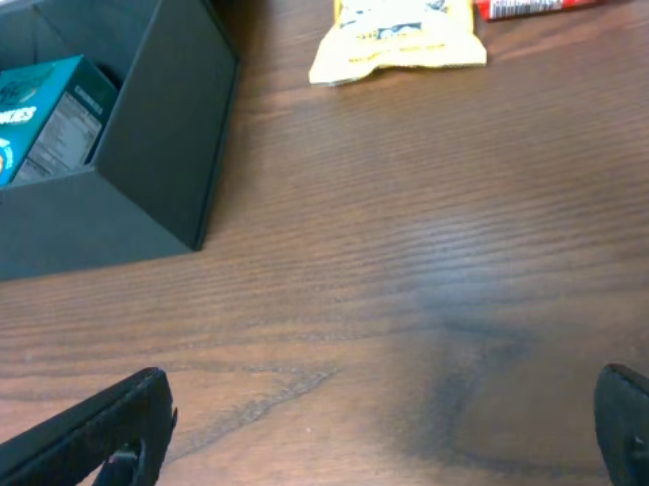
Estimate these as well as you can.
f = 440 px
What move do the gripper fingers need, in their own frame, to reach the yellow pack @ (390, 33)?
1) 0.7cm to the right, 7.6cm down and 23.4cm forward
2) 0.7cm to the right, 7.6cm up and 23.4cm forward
2) 0.7cm to the right, 7.6cm up and 23.4cm forward
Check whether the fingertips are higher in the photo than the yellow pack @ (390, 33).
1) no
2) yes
1) no
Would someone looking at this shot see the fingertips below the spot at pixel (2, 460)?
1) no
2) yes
1) no
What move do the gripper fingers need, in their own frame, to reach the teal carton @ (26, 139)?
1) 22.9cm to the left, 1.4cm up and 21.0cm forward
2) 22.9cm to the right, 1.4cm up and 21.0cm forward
1) 22.9cm to the left, 1.4cm up and 21.0cm forward
